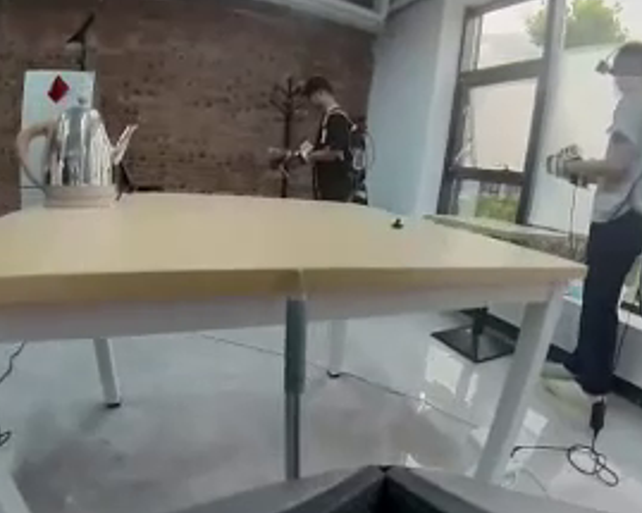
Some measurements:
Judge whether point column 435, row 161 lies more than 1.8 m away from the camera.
yes
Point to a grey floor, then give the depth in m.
column 153, row 428, 1.02 m
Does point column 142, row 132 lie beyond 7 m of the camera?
no
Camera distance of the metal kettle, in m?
around 0.65 m
